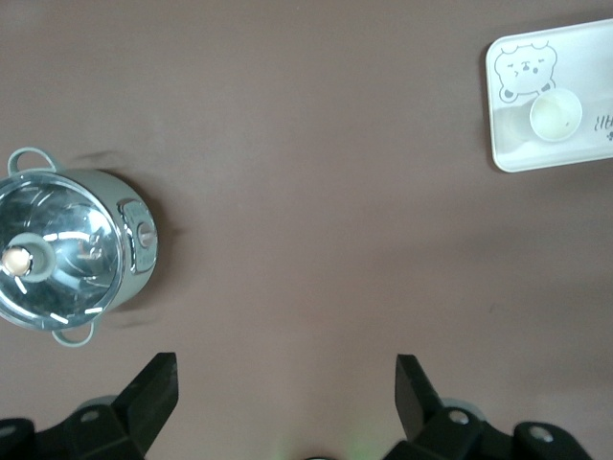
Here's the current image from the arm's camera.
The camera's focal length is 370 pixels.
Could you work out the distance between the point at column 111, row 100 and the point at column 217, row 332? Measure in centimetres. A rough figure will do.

The distance is about 46 centimetres.

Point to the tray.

column 516, row 144

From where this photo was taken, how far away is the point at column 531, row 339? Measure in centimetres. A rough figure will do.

About 69 centimetres.

